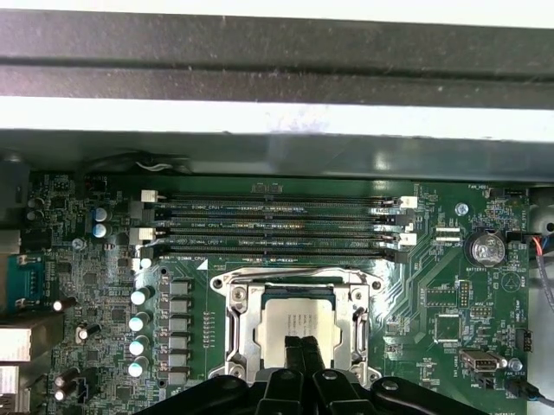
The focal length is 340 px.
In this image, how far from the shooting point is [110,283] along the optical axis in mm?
200

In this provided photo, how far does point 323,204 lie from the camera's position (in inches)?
8.01

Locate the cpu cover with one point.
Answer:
(237, 332)

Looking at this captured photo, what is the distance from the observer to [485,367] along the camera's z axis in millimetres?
195

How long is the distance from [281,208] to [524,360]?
0.575 feet

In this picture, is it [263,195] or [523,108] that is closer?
[523,108]

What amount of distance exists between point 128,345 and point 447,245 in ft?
0.657

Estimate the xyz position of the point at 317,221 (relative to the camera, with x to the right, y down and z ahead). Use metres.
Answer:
(0.024, 0.006, 0.203)

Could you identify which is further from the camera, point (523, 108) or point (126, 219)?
point (126, 219)

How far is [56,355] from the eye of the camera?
0.199m

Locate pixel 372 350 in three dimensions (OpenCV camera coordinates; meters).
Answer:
(0.058, 0.083, 0.205)

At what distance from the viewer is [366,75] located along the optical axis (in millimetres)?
55

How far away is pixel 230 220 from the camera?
0.202m

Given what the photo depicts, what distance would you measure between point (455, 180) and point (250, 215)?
0.401 feet

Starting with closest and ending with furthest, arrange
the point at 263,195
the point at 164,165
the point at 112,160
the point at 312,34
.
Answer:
the point at 312,34 < the point at 112,160 < the point at 164,165 < the point at 263,195

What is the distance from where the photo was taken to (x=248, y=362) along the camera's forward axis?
0.643 ft

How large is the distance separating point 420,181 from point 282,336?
0.122 m

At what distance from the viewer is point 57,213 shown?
0.200m
